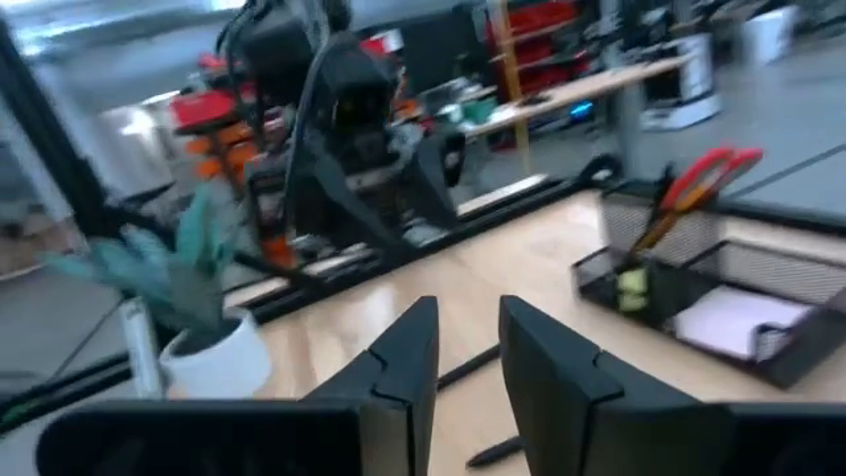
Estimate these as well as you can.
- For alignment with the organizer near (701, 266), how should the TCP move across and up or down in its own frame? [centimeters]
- To center the organizer near (701, 266) on the tool axis, the gripper moves 24.5 centimeters to the right and 10.5 centimeters down.
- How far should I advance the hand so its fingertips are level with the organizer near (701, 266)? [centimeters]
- The along-axis distance from the fingertips to the organizer near (701, 266) works out to 26.5 centimeters.
